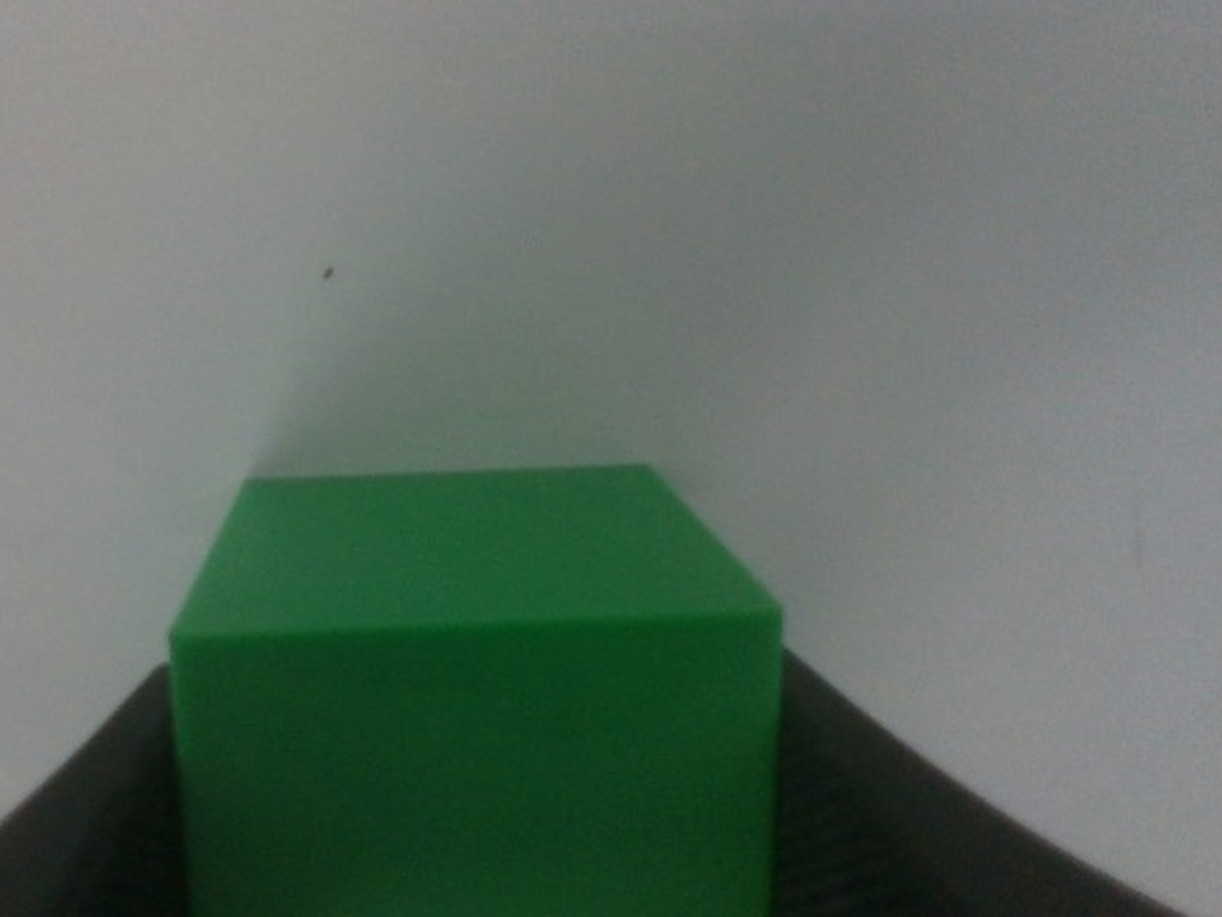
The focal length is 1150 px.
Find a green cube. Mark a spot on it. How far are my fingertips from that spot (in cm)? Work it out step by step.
Where the fingertips would meet: at (489, 741), depth ≈ 11.9 cm
Green cube: at (477, 645), depth ≈ 9.4 cm
Forward = object depth - fingertip depth = 9.4 - 11.9 = -2.5 cm
Right of the fingertips ≈ -0.2 cm
Down from the fingertips ≈ -1.4 cm
Distance = √(forward² + right² + down²) = √((-2.5)² + (-0.2)² + (-1.4)²) = 2.9 cm
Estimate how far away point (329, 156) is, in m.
0.125
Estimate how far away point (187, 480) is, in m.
0.132
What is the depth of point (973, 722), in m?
0.143
